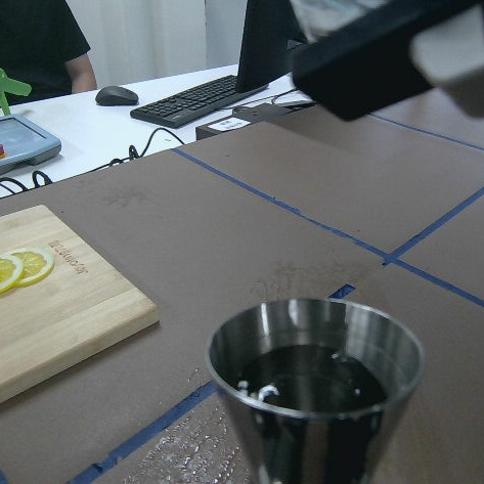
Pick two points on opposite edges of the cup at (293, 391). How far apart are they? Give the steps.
True size ≈ 4.0 cm
Endpoints: (218, 391), (412, 391)
Apparent size = 412 - 218 = 194 px
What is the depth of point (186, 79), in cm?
145.1
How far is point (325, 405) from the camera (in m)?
0.134
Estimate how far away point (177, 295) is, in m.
0.447
